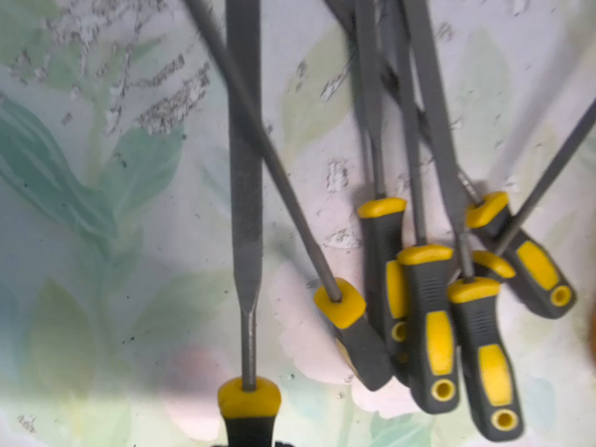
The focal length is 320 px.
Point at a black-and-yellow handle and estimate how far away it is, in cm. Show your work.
Location: (491, 388)
Endpoints: (472, 280), (499, 440)
Apparent size = √((499 - 472)² + (440 - 280)²) = 162 px
Physical size ≈ 5.6 cm
Depth = focal length · physical size / apparent size = 320 · 5.6 / 162 = 11.1 cm
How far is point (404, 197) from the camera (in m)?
0.128
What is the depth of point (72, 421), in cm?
13.1
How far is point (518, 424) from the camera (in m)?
0.116
